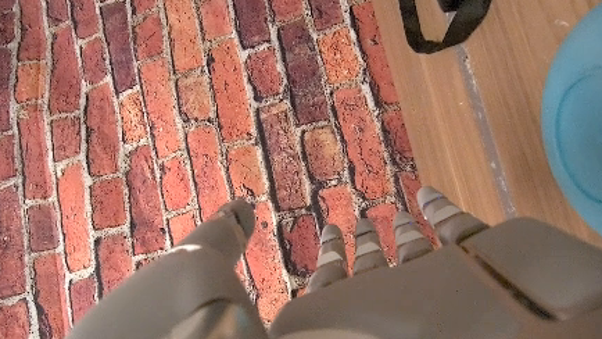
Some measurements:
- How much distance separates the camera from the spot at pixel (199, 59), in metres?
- about 0.607 metres
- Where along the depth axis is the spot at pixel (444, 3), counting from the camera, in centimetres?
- about 20.2 centimetres
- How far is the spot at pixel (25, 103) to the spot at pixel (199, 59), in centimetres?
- about 36.8 centimetres
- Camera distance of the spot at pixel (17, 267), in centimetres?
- about 58.6 centimetres
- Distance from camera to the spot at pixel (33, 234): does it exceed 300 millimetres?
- yep
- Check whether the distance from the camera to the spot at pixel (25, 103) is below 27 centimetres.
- nope
